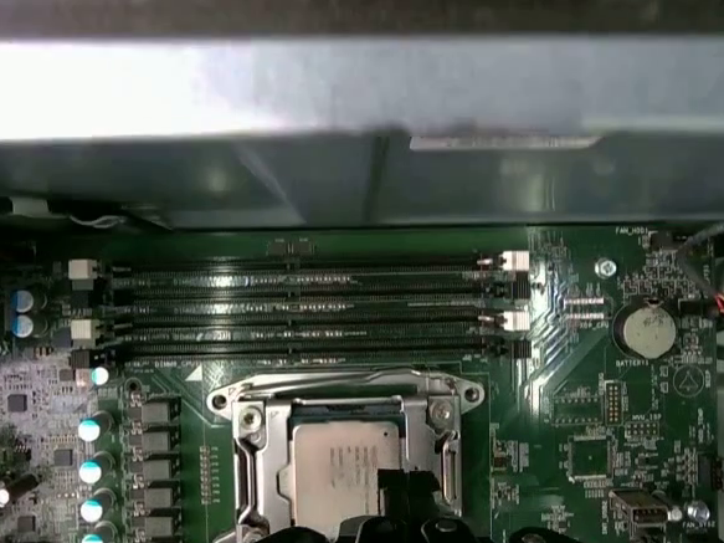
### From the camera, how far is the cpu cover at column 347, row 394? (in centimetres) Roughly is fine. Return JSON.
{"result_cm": 18}

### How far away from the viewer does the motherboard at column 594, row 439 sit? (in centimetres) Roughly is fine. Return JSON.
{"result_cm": 18}

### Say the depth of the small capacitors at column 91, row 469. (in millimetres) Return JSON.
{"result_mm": 172}

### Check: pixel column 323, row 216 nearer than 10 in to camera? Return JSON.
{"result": true}

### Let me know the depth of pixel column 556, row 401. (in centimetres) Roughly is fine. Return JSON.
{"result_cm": 18}

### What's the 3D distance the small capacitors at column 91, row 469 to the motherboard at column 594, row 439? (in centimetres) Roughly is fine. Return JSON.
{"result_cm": 19}

